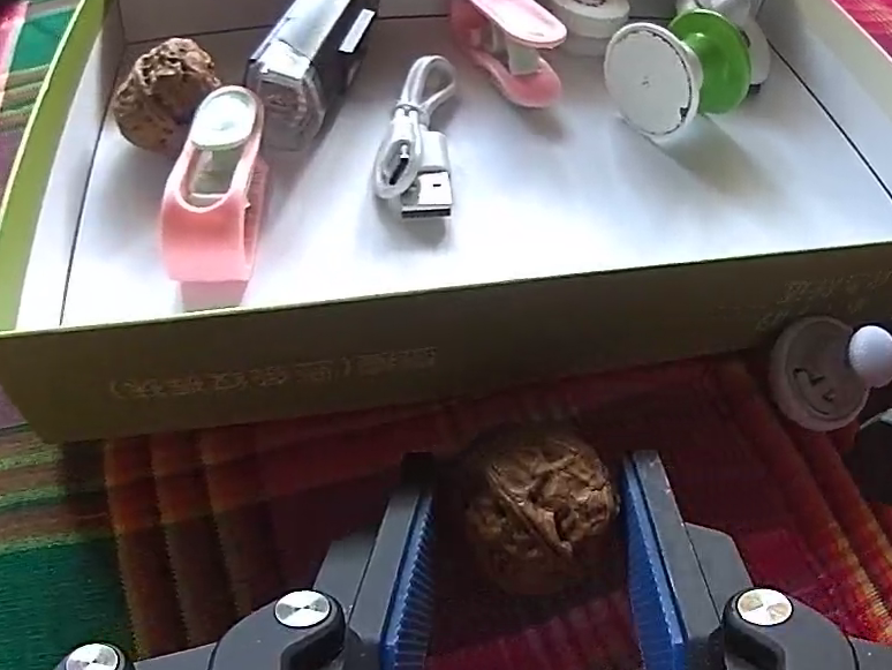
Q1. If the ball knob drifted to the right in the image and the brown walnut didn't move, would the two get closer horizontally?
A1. No.

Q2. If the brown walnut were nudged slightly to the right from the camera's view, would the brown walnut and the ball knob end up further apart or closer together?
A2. Closer together.

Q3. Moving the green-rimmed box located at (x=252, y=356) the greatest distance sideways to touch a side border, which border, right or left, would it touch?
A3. Right.

